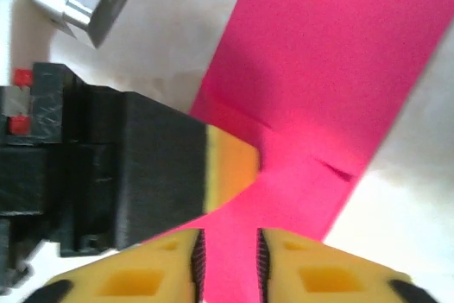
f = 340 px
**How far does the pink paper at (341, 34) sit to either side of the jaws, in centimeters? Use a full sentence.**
The side offset from the fingertips to the pink paper at (341, 34) works out to 4.8 cm right.

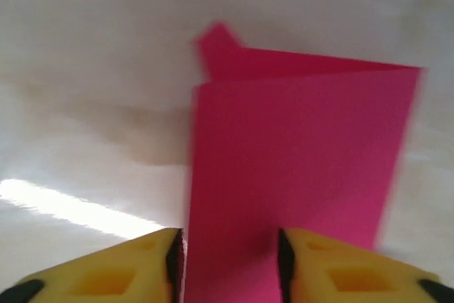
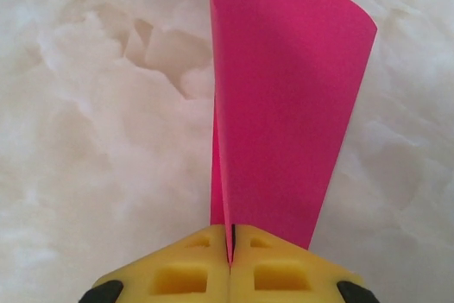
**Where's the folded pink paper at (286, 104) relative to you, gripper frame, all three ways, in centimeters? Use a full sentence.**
Getting the fingertips onto the folded pink paper at (286, 104) requires moving 2.3 cm right, 1.6 cm up and 5.9 cm forward.

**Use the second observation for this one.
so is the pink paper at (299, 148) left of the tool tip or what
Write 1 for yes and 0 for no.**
0

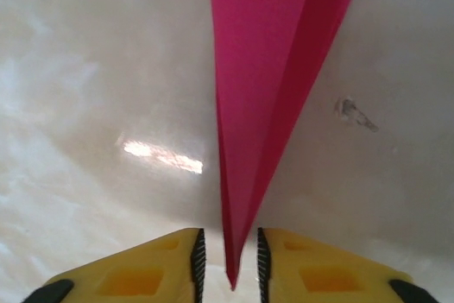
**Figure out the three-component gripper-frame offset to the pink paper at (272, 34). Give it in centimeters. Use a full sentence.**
The gripper-frame move from the fingertips to the pink paper at (272, 34) is 1.0 cm right, 5.4 cm up and 1.5 cm forward.

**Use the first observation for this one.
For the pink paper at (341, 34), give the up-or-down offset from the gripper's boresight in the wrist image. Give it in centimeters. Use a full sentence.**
In the gripper frame, the vertical correction needed to align with the pink paper at (341, 34) is 4.0 cm up.

